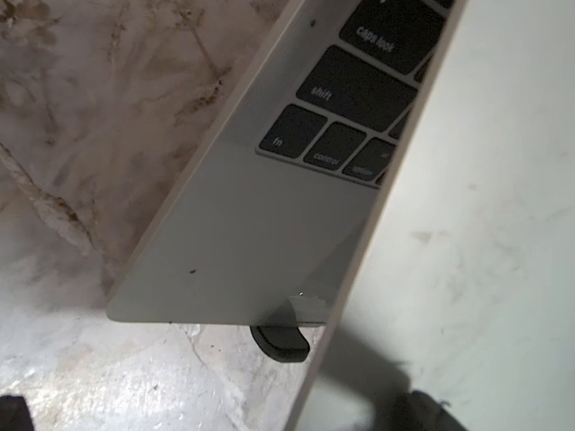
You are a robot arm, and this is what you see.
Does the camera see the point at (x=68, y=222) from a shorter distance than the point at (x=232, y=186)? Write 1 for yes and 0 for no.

0

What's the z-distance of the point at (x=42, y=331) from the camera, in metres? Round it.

Approximately 0.16 m.

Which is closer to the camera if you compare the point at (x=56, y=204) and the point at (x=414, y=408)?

That's the point at (x=414, y=408).

